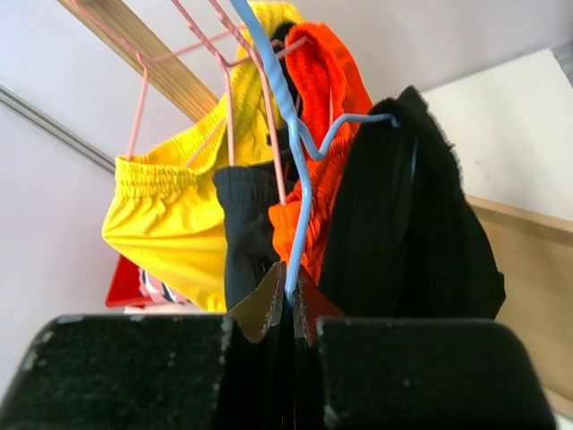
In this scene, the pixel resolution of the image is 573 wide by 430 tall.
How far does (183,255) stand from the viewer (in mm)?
517

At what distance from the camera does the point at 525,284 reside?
0.499m

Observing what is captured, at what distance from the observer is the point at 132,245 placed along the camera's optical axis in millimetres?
477

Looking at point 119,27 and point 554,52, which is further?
point 554,52

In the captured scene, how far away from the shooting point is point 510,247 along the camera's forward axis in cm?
53.3

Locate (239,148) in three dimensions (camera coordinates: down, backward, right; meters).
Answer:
(-0.097, -0.489, -0.071)

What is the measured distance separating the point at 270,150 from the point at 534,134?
458 millimetres

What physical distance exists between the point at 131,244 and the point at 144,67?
0.227 m

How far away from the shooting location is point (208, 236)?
0.517m

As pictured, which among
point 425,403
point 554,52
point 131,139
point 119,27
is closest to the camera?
point 425,403

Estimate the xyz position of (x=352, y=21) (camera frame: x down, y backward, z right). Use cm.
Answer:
(-36.6, -64.8, 11.5)

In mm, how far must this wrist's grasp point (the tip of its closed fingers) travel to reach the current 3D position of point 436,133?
150

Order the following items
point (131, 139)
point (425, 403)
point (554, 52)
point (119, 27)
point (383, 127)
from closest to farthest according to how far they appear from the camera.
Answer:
point (425, 403) → point (383, 127) → point (119, 27) → point (554, 52) → point (131, 139)

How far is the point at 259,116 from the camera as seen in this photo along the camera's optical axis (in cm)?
49.3

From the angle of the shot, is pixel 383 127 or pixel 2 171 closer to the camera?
pixel 383 127

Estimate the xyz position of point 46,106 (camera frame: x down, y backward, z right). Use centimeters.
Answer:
(-28.7, -88.7, -62.7)

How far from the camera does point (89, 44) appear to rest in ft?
2.367

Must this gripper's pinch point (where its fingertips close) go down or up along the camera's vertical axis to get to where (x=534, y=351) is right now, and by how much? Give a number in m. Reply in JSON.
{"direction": "down", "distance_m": 0.161}

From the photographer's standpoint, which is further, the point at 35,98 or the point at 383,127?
the point at 35,98

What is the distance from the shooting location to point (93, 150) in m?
1.032

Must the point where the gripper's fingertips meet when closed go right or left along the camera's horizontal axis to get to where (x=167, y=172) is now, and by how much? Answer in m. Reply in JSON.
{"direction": "left", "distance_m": 0.152}

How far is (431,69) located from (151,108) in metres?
0.663

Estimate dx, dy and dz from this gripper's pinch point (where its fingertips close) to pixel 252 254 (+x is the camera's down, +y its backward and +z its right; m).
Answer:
(0.014, -0.143, -0.030)

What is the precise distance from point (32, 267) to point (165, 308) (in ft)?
1.143

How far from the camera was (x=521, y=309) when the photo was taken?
0.488 m

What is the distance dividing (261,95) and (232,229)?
260mm

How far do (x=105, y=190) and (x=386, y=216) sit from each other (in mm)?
1059
